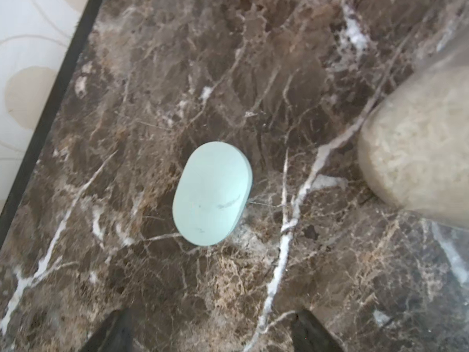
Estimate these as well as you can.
Is it the mint headset case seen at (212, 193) or the rice jar that's closer to the gripper fingers? It's the mint headset case that's closer.
